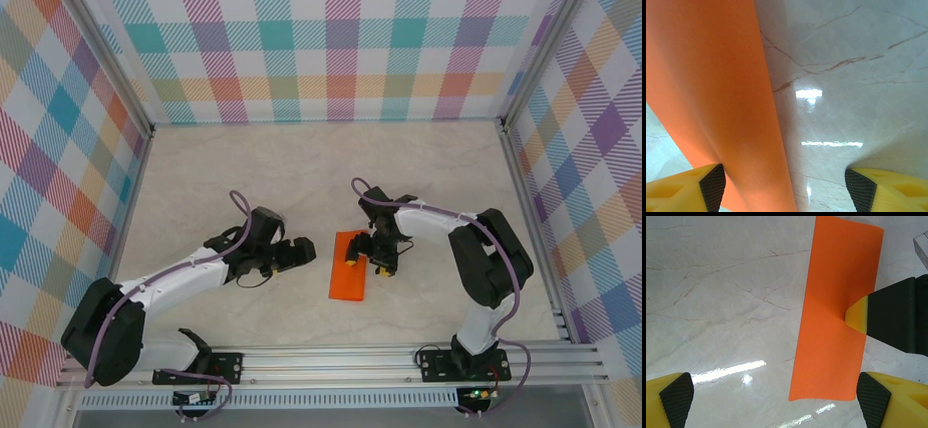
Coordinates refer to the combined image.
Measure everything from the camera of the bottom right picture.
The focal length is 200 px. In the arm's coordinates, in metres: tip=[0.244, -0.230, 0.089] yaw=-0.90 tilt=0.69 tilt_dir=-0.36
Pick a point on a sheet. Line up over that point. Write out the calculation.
Sheet: at (831, 311)
Where the gripper would land: (718, 344)
Gap right in the image ~ 0.126 m
Gap up in the image ~ 0.015 m
Image right, in the arm's axes = (cos(yaw), sin(yaw)) = (cos(-0.90), sin(-0.90)) = (0.622, -0.783)
Image up, in the arm's axes = (-sin(yaw), cos(yaw)) = (0.783, 0.622)
Move = gap right * image right + gap up * image up = 0.126 * (0.622, -0.783) + 0.015 * (0.783, 0.622) = (0.090, -0.089) m
New position = tip + move = (0.244, -0.230) + (0.090, -0.089) = (0.334, -0.319) m
Length of the move = sqrt(0.090**2 + (-0.089)**2) = 0.127 m
Lined up to begin with (within 0.02 m)? 0.127 >= 0.02, so no
